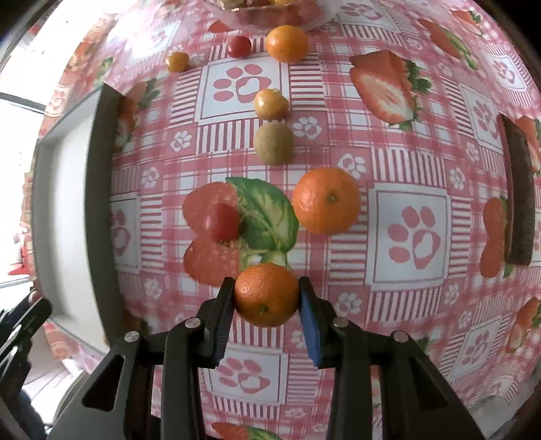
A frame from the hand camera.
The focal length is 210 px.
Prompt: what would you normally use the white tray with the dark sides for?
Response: holding or carrying things

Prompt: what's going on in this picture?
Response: a black gripper is holding an orange fruit above a table with a patterned pink cloth, where more round fruits and a white tray with dark sides sit.

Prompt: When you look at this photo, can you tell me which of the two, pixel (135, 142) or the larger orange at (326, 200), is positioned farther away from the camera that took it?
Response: pixel (135, 142)

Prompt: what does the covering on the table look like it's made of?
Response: printed fabric or plastic sheeting

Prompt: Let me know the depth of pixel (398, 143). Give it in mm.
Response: approx. 122 mm

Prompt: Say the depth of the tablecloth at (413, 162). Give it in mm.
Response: approx. 120 mm

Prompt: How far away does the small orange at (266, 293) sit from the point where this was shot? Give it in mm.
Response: approx. 102 mm

